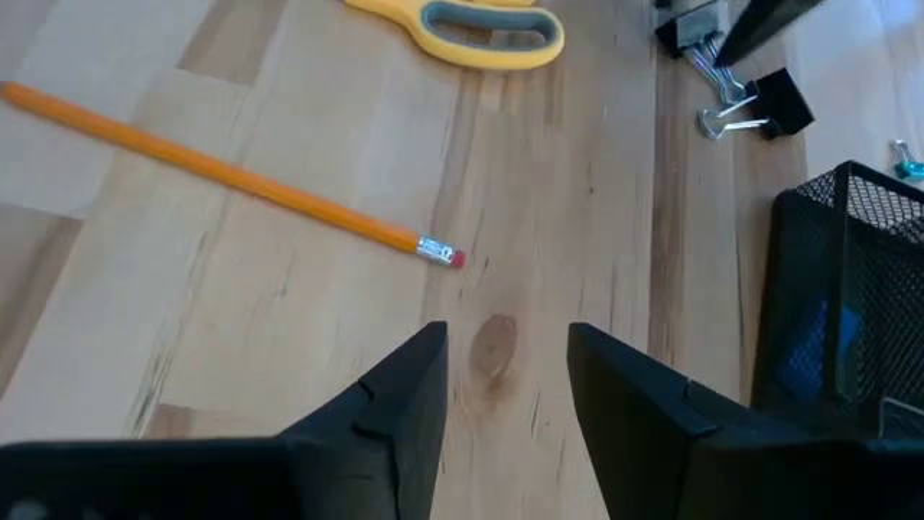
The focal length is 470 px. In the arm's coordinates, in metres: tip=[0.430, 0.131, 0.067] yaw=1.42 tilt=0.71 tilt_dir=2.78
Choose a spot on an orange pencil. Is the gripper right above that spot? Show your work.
Orange pencil: at (39, 103)
Going straight down, the gripper lands at: (465, 373)
Error right in the image ≈ -0.162 m
Error up in the image ≈ 0.093 m
Image right, in the arm's axes = (cos(yaw), sin(yaw)) = (cos(1.42), sin(1.42)) = (0.150, 0.989)
Image up, in the arm's axes = (-sin(yaw), cos(yaw)) = (-0.989, 0.150)
Move = error right × image right + error up × image up = -0.162 × (0.150, 0.989) + 0.093 × (-0.989, 0.150) = (-0.116, -0.146) m
Goal = tip + move = (0.430, 0.131) + (-0.116, -0.146) = (0.314, -0.015) m
Length of the move = √((-0.116)² + (-0.146)²) = 0.186 m
Lined up (within 0.02 m)? 0.186 ≥ 0.02, so no
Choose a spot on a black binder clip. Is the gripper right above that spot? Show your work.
Black binder clip: at (774, 101)
Going straight down, the gripper lands at: (465, 373)
Error right in the image ≈ 0.161 m
Error up in the image ≈ 0.140 m
Image right, in the arm's axes = (cos(yaw), sin(yaw)) = (cos(1.42), sin(1.42)) = (0.150, 0.989)
Image up, in the arm's axes = (-sin(yaw), cos(yaw)) = (-0.989, 0.150)
Move = error right × image right + error up × image up = 0.161 × (0.150, 0.989) + 0.140 × (-0.989, 0.150) = (-0.114, 0.180) m
Goal = tip + move = (0.430, 0.131) + (-0.114, 0.180) = (0.316, 0.311) m
Length of the move = √((-0.114)² + 0.180²) = 0.213 m
Lined up (within 0.02 m)? 0.213 ≥ 0.02, so no
